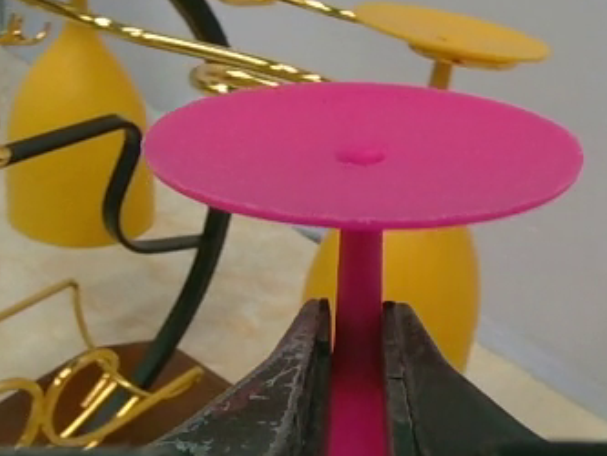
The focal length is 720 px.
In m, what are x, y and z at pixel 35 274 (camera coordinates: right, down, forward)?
(-0.186, 0.032, 0.522)

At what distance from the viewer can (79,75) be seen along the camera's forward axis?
38.2 cm

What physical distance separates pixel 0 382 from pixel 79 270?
11.7 centimetres

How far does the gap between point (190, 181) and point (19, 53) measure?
843 mm

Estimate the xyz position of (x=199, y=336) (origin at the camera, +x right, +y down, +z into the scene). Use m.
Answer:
(-0.068, 0.072, 0.488)

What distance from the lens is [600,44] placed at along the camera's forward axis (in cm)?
42.0

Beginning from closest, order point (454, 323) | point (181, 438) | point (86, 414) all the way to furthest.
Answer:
1. point (181, 438)
2. point (454, 323)
3. point (86, 414)

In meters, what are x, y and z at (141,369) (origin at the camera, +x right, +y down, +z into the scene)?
(-0.084, 0.074, 0.387)

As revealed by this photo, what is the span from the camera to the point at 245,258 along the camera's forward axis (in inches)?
22.39

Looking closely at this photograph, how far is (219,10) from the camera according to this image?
2.132 feet

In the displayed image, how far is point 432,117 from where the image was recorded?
0.432 ft

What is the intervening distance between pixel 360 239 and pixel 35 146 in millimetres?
178

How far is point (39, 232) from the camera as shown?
1.351 ft

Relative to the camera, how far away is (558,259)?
487mm

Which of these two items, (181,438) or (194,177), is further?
(194,177)

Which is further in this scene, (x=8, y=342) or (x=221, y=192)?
(x=8, y=342)

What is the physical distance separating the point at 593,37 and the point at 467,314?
22.9cm

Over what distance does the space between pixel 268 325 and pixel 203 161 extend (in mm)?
397

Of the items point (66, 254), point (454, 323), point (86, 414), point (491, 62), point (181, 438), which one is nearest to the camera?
point (181, 438)

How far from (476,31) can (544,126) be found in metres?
0.15

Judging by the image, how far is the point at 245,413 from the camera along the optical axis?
0.09 m

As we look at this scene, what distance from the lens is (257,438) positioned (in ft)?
0.26

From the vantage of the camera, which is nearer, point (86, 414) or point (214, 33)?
point (214, 33)
